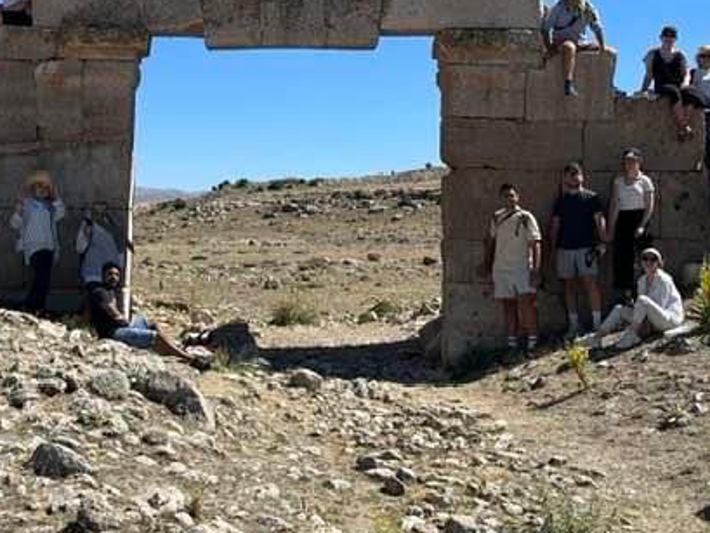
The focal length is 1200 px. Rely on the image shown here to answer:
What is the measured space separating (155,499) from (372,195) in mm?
28745

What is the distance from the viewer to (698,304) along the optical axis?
32.6 feet

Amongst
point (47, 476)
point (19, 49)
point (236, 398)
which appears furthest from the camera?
point (19, 49)

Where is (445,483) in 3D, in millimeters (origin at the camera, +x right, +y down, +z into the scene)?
(482, 1189, 6866)

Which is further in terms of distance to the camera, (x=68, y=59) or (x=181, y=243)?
(x=181, y=243)

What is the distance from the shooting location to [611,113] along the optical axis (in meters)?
10.8

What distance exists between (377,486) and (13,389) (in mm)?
2201

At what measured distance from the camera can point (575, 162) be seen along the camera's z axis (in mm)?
10837

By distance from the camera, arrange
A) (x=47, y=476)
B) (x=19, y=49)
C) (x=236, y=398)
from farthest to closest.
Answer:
(x=19, y=49) → (x=236, y=398) → (x=47, y=476)

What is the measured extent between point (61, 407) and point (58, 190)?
13.0 feet

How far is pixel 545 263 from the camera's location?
1087cm

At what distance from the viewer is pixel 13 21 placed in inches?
410

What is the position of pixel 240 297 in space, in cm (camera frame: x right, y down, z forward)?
(-156, 42, 1629)

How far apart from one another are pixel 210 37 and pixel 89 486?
5930 mm

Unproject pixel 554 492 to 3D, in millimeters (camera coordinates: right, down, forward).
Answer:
(1082, 1235, 6951)

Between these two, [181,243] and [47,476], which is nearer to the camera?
[47,476]

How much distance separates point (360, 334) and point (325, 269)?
682cm

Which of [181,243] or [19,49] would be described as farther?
[181,243]

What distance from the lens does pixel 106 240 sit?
392 inches

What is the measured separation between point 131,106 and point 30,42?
1.07 meters

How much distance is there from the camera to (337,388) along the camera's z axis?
918cm

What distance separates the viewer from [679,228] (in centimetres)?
1106

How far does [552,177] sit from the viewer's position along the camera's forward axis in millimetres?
10846
